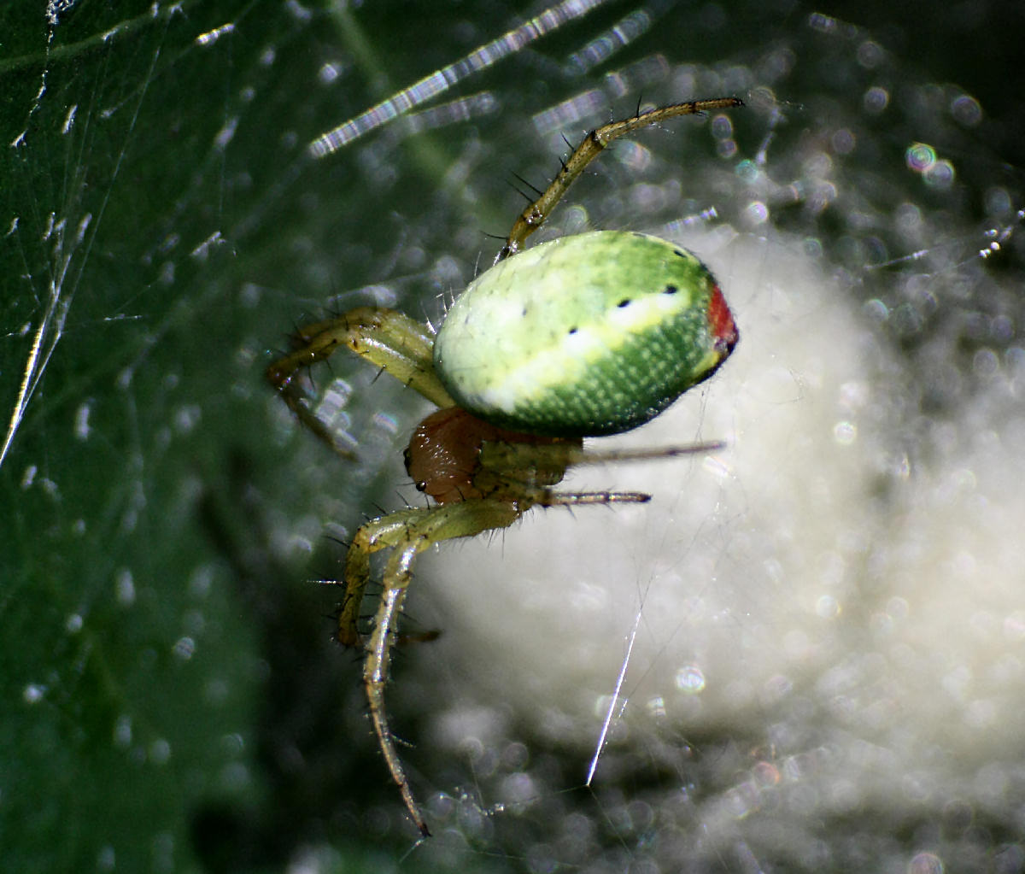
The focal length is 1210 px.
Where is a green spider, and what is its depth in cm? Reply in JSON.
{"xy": [523, 390], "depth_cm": 2.0}
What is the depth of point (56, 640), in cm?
2.5
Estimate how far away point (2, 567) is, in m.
0.02
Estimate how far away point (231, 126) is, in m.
0.03
